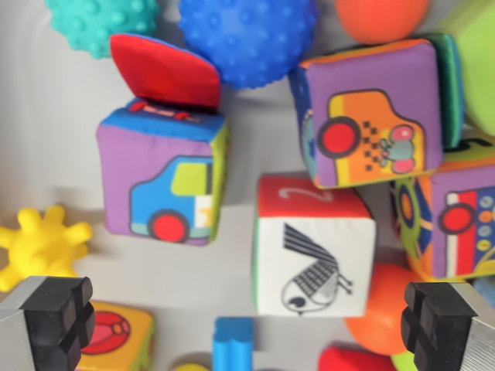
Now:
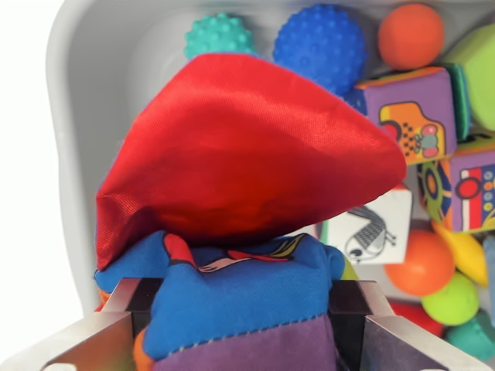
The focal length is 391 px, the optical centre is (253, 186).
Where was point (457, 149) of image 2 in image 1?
[443, 162]
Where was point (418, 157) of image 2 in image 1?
[385, 172]
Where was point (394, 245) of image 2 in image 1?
[349, 293]
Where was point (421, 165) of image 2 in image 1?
[393, 181]
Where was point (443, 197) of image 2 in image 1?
[421, 228]
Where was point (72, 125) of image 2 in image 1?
out of view
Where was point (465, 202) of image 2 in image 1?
[451, 237]
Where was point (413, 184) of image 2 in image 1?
[382, 203]
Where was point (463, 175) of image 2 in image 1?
[450, 200]
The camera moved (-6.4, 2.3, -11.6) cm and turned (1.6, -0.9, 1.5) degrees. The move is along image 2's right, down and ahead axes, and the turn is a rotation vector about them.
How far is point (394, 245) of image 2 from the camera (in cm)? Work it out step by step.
Same point in image 1: (349, 293)
Lens distortion: small
Corrected for the turn = (349, 293) rotated by (-1.6, 0.9, -1.5) degrees = (359, 303)
Shift in y = 303 − 245 = 58 px
Pixels from centre = 303 − 186 = 117 px
Depth = (focal length × move down − pixels from centre × move ahead) ÷ shift = (391 × 2.3 − 117 × (-11.6)) ÷ 58 = (899.3 − (-1357.2)) ÷ 58 = 2256.5 ÷ 58 = 38.9 cm
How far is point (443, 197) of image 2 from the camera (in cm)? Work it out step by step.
Same point in image 1: (421, 228)
Lens distortion: small
Corrected for the turn = (421, 228) rotated by (-1.6, 0.9, -1.5) degrees = (430, 235)
Shift in y = 235 − 197 = 38 px
Pixels from centre = 235 − 186 = 49 px
Depth = (focal length × move down − pixels from centre × move ahead) ÷ shift = (391 × 2.3 − 49 × (-11.6)) ÷ 38 = (899.3 − (-568.4)) ÷ 38 = 1467.7 ÷ 38 = 38.6 cm
